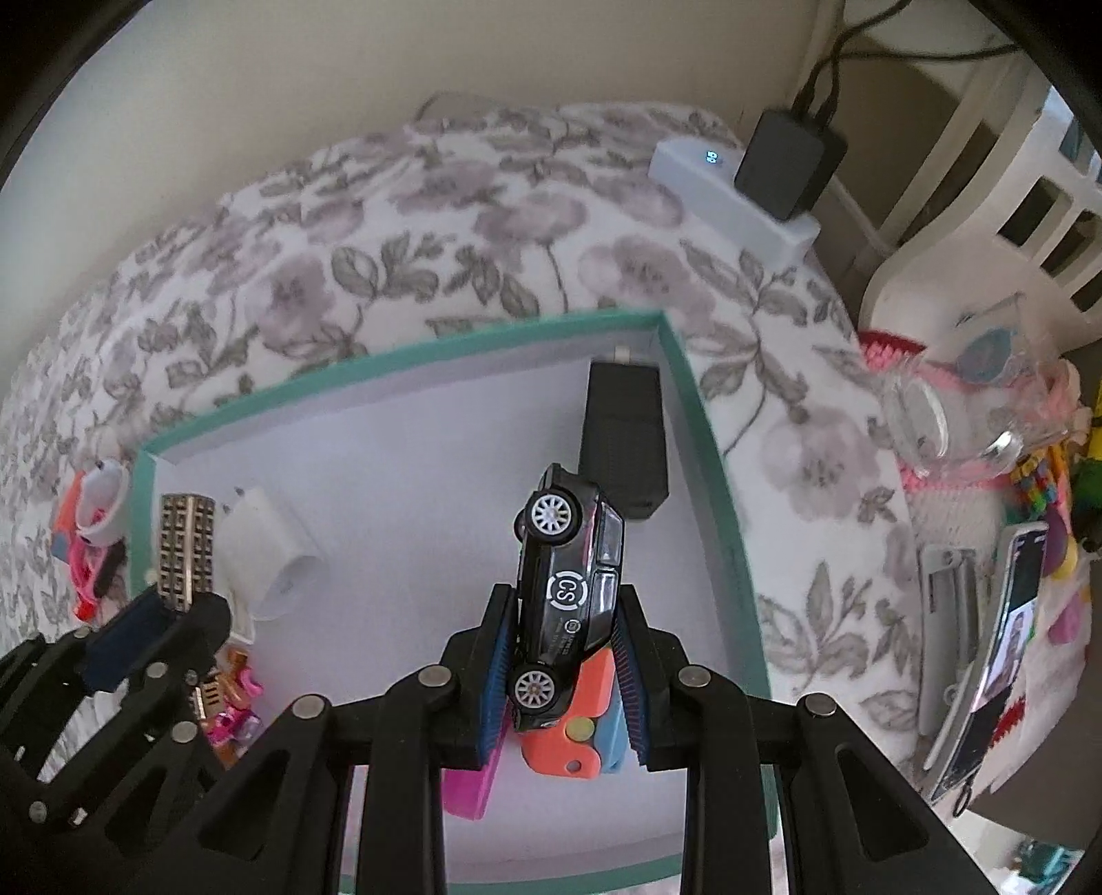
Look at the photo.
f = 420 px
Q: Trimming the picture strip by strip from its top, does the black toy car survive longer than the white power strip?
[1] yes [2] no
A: 1
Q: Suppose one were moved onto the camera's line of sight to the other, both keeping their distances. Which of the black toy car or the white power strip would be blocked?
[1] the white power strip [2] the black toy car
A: 1
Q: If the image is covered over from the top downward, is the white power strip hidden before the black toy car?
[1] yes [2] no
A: 1
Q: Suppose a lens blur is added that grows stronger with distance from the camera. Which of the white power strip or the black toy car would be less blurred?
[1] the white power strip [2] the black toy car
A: 2
